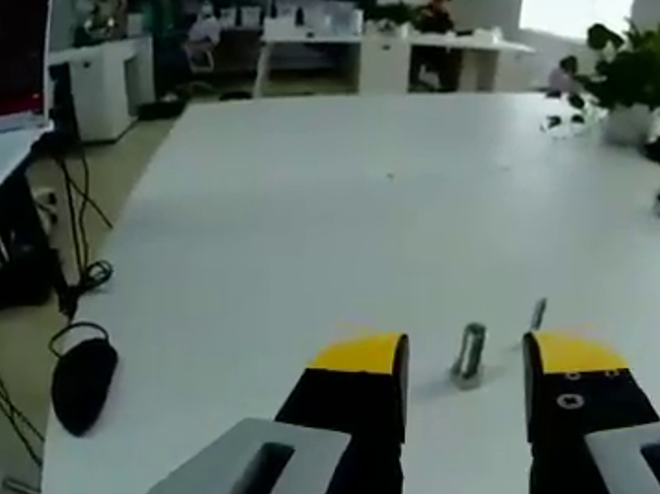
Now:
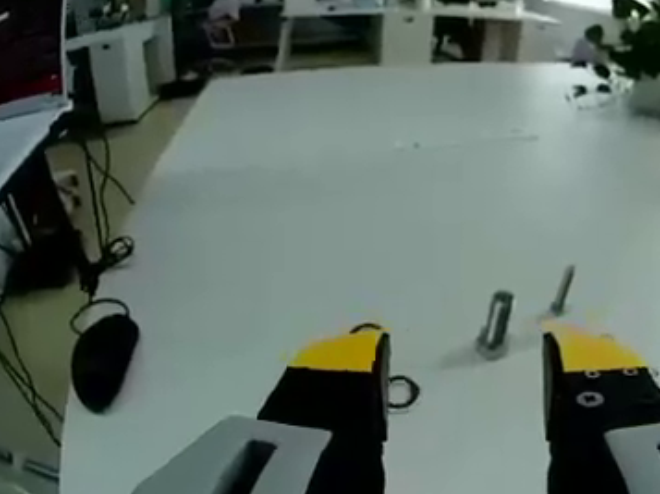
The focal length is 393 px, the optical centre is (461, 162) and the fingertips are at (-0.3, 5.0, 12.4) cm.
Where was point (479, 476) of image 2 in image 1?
out of view
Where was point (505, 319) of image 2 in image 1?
[478, 350]
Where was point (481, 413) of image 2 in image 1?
[458, 440]
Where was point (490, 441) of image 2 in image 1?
[469, 466]
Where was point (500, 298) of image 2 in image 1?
[472, 330]
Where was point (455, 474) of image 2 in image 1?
out of view
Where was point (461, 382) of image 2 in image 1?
[437, 411]
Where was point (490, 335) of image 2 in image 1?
[464, 365]
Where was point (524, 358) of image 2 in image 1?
[498, 385]
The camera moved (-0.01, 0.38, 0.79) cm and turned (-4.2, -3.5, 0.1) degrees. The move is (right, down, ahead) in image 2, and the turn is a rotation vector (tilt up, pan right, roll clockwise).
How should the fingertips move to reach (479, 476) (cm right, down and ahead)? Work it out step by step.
In image 1: out of view, so can't triangulate
Estimated depth ~ 21.6 cm
Right of the camera ~ 1.3 cm
Down from the camera ~ 22.6 cm
Offset = (right, down, depth) - fingertips = (1.3, 22.6, 21.6) - (-0.3, 5.0, 12.4) = (1.6, 17.6, 9.2) cm
Between the fingers? no
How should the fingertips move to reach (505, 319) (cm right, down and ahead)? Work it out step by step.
In image 1: (478, 350)
Lens distortion: too large to triangulate
Estimated depth ~ 30.3 cm
Right of the camera ~ 3.7 cm
Down from the camera ~ 12.9 cm
Offset = (right, down, depth) - fingertips = (3.7, 12.9, 30.3) - (-0.3, 5.0, 12.4) = (4.0, 7.9, 17.9) cm
Between the fingers? no
